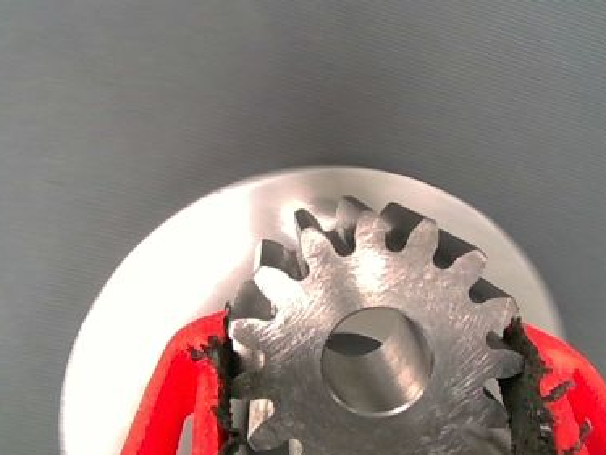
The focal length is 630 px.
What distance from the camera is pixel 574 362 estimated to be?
0.279ft

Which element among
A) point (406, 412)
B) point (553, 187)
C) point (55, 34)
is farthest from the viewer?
point (553, 187)

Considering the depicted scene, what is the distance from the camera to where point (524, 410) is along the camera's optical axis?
8.6 cm

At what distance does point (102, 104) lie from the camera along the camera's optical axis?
0.159 meters

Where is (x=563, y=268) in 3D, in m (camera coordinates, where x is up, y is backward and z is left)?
(-0.012, -0.188, -0.077)

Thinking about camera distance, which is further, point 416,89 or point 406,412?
point 416,89

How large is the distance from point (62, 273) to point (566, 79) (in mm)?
149

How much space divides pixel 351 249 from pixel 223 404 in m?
0.026

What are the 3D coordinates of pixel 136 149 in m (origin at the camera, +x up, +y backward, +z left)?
(0.020, -0.162, 0.043)

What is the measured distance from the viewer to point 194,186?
16.6cm

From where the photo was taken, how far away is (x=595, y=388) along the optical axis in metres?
0.081

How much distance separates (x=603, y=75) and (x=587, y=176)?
0.098 feet

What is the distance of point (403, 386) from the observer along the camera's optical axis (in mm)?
92

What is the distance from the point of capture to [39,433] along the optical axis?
0.556ft

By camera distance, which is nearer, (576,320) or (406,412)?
(406,412)

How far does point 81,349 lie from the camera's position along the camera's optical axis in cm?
16.2

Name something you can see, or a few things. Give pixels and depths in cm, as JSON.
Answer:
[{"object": "smaller gear", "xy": [375, 355], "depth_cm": 9.7}]

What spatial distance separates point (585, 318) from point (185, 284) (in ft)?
0.393
